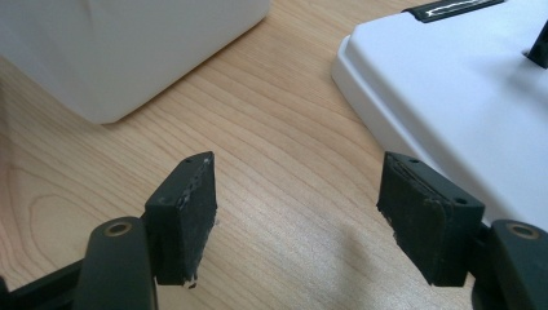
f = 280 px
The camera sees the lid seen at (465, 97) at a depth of 5.2 in.
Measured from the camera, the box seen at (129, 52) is 5.4 in away.
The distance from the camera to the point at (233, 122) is 6.4 in.
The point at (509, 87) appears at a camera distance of 5.4 in.
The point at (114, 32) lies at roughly 5.0 in from the camera.
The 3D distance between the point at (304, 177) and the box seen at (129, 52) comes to 4.2 in.
